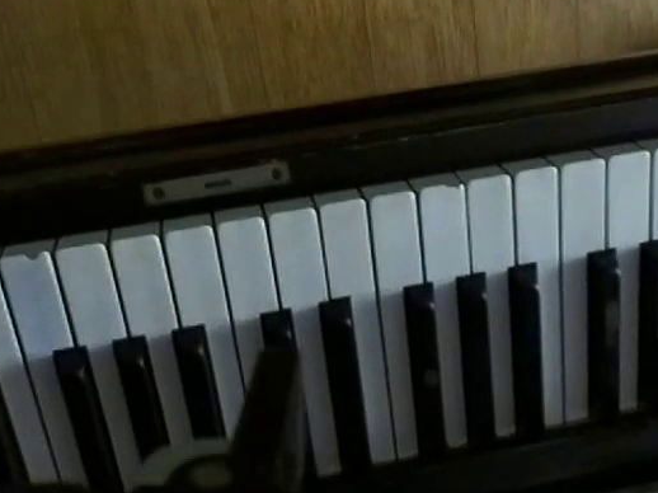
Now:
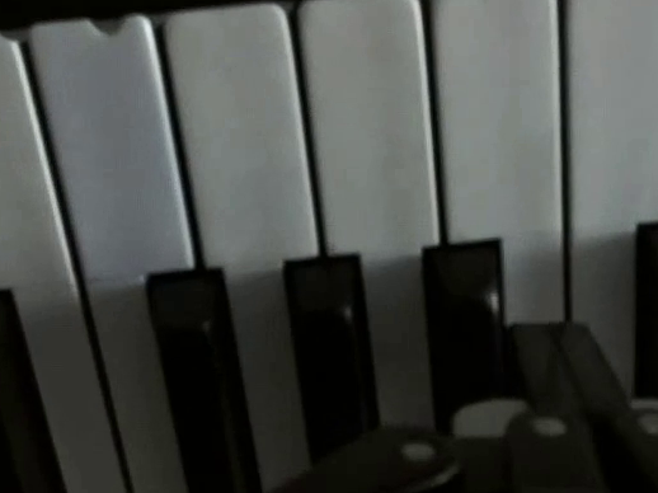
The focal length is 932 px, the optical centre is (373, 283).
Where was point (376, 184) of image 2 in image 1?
[148, 306]
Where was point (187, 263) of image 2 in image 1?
[70, 345]
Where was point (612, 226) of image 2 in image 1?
[250, 316]
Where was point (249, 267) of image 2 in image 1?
[97, 344]
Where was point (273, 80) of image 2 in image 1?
[101, 270]
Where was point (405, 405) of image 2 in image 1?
[172, 396]
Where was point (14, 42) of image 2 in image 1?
out of view
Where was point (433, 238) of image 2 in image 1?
[175, 326]
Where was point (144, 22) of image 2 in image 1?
[46, 253]
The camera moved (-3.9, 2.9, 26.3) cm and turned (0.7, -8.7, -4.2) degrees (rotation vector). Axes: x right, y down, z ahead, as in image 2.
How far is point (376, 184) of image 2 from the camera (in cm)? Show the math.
In image 1: (148, 306)
Lens distortion: small
With the camera's turn undone = (148, 306) rotated by (-0.7, 8.7, 4.2) degrees = (292, 306)
Disparity in y = 306 − 184 = 122 px
Pixels from centre = 306 − 283 = 23 px
Depth = (focal length × move down − pixels from centre × move ahead) / disparity = (932 × 2.9 − 23 × 26.3) / 122 = (2702.8 − 604.9) / 122 = 2097.9 / 122 = 17.2 cm
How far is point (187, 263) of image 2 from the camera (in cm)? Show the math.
In image 1: (70, 345)
Lens distortion: small
With the camera's turn undone = (70, 345) rotated by (-0.7, 8.7, 4.2) degrees = (216, 337)
Disparity in y = 337 − 263 = 74 px
Pixels from centre = 337 − 283 = 54 px
Depth = (focal length × move down − pixels from centre × move ahead) / disparity = (932 × 2.9 − 54 × 26.3) / 74 = (2702.8 − 1420.2) / 74 = 1282.6 / 74 = 17.3 cm
